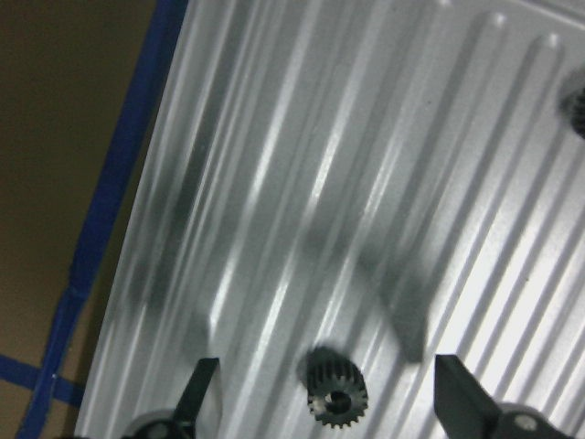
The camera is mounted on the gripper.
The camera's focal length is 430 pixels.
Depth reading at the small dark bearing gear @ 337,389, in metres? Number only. 0.148
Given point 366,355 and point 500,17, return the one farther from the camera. point 366,355
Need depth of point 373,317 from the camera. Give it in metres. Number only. 0.154
